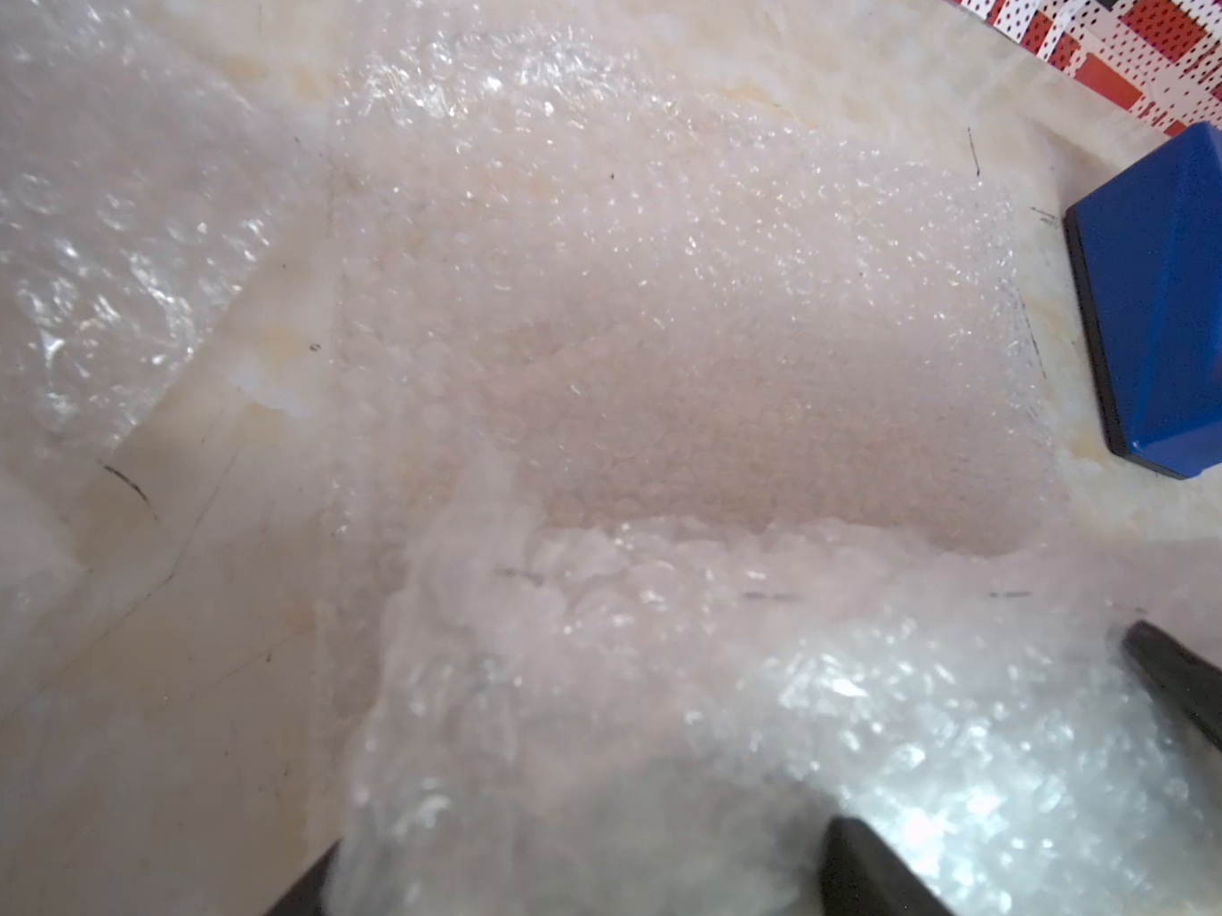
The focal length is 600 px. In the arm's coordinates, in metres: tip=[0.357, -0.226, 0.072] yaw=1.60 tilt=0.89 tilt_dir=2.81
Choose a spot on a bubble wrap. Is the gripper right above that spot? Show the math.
Bubble wrap: pixel (79, 184)
Where the gripper would land: (501, 816)
Gap right in the image: about -0.095 m
Gap up in the image: about 0.104 m
Image right, in the arm's axes = (cos(yaw), sin(yaw)) = (cos(1.60), sin(1.60)) = (-0.029, 1.000)
Image up, in the arm's axes = (-sin(yaw), cos(yaw)) = (-1.000, -0.029)
Move = gap right * image right + gap up * image up = -0.095 * (-0.029, 1.000) + 0.104 * (-1.000, -0.029) = (-0.101, -0.098) m
New position = tip + move = (0.357, -0.226) + (-0.101, -0.098) = (0.256, -0.324) m
Length of the move = sqrt((-0.101)^2 + (-0.098)^2) = 0.141 m
Lined up (within 0.02 m)? 0.141 >= 0.02, so no
